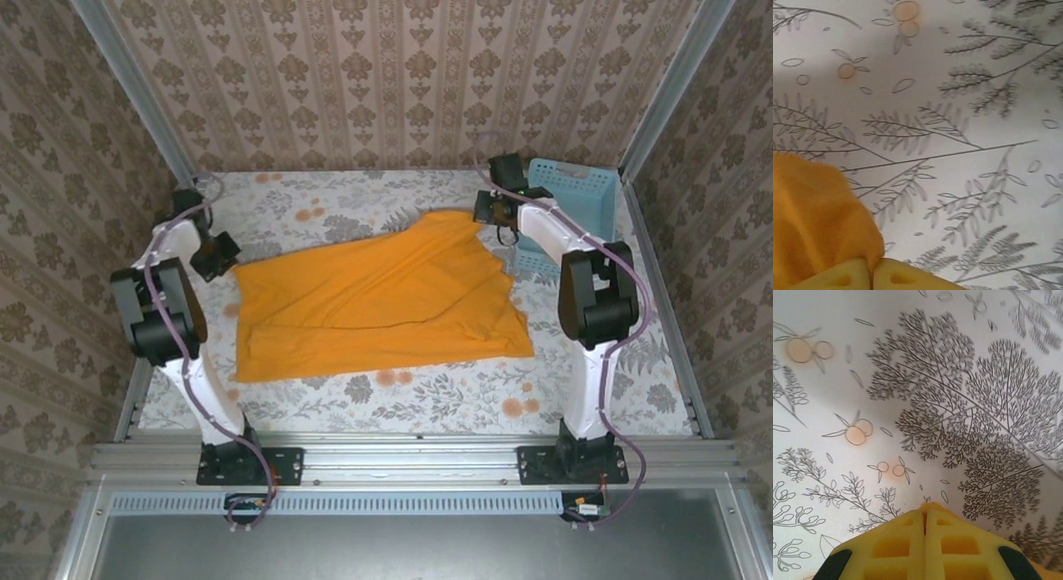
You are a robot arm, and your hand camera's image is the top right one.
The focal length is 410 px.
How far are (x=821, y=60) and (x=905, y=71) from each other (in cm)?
4.3

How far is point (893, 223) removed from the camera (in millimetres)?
186

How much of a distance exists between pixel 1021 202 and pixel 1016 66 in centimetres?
6.2

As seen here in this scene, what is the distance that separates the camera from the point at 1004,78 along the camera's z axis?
19.5 centimetres

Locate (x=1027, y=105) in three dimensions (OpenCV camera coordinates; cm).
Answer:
(4.9, -1.8, 19.3)

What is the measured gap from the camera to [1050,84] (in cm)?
19.4

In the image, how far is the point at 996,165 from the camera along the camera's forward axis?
7.44 inches

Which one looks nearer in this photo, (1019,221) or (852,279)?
(852,279)

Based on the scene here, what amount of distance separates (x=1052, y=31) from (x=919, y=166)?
0.09 meters

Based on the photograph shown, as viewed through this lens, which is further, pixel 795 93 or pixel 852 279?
pixel 795 93

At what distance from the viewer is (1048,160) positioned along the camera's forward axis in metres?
0.19

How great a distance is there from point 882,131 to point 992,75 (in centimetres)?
5.8

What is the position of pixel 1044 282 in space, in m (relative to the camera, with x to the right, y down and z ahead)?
(0.052, 0.057, 0.181)

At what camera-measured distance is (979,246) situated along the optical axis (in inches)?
7.23

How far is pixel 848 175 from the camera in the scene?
0.19m

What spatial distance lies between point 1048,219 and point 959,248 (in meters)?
0.04

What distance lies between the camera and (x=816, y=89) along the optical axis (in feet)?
0.65

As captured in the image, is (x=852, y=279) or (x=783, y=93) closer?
(x=852, y=279)

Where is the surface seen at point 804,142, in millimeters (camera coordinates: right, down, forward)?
(-55, -1, 193)

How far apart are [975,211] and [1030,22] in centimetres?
9.3

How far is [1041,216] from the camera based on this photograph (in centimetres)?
18.5
